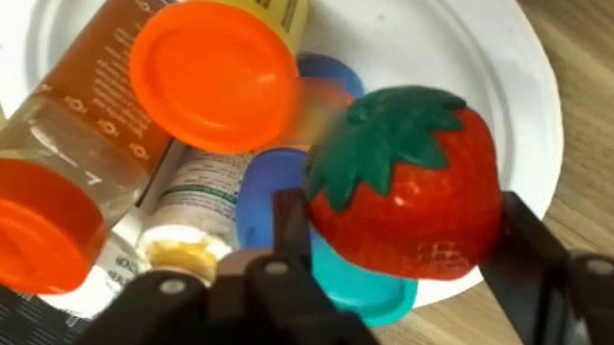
camera to the orange-lidded jar at x=42, y=198 distance pls
I need it in inches. Tell me briefly.

In this image, the depth of the orange-lidded jar at x=42, y=198 is roughly 7.3 inches.

Estimate the strawberry at x=404, y=196's real width, not how big it looks in the image. I need it in inches. Tell me briefly.

The real width of the strawberry at x=404, y=196 is roughly 1.7 inches.

